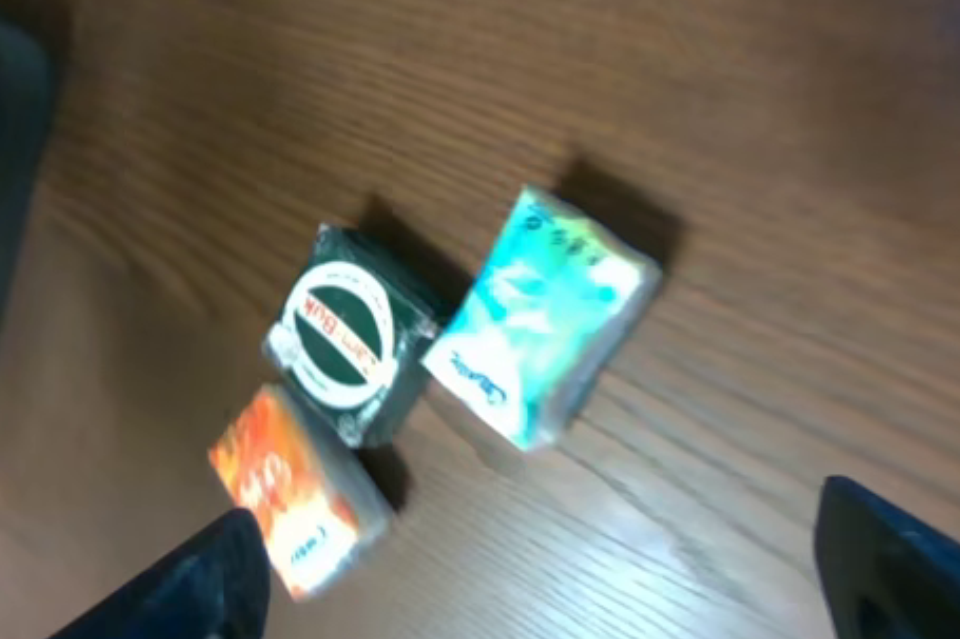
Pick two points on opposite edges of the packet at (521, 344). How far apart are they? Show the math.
Physical size: about 7.4 cm
Opposite edges: (477, 413), (599, 225)
Size in the image = sqrt((599 - 477)^2 + (413 - 225)^2) = 224 px
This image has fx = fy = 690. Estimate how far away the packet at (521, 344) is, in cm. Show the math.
Depth = focal length * physical size / size in the image = 690 * 7.4 / 224 = 22.8 cm
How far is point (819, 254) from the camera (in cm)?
21.0
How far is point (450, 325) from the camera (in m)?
0.233
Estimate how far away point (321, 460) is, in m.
0.268
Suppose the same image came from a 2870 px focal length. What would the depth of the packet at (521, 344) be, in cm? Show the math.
Depth = focal length * physical size / size in the image = 2870 * 7.4 / 224 = 94.8 cm
